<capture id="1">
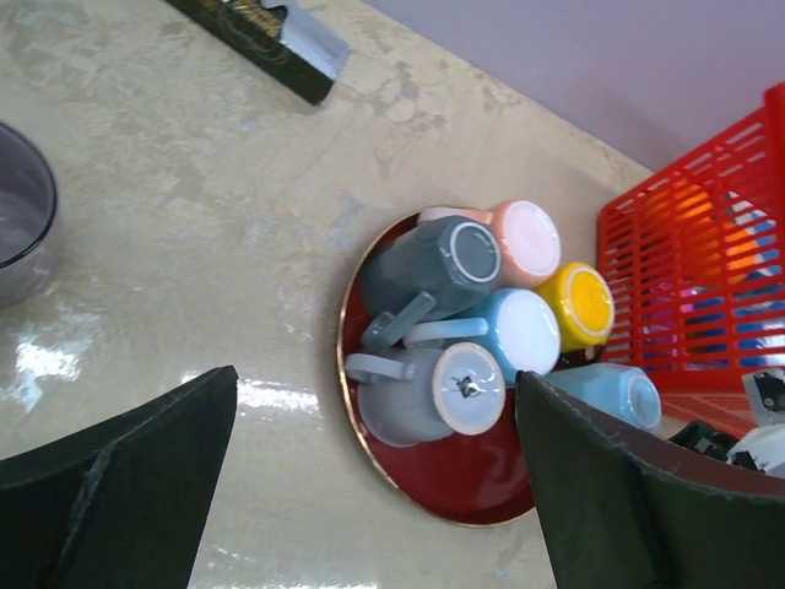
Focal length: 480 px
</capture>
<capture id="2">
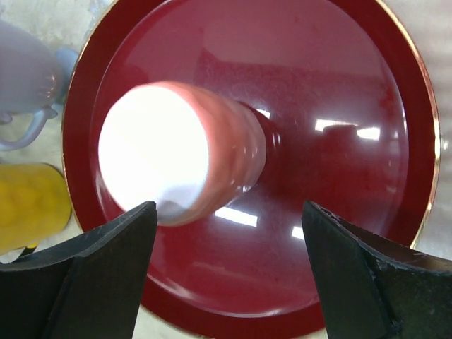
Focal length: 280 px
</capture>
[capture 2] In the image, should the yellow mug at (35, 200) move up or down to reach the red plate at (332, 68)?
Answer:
Up
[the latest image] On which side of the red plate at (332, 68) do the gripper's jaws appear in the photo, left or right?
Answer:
Left
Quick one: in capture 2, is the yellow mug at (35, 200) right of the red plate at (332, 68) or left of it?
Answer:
Left
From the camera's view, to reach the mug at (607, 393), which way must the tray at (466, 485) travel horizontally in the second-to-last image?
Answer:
Right
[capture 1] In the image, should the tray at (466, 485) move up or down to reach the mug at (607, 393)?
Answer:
Up
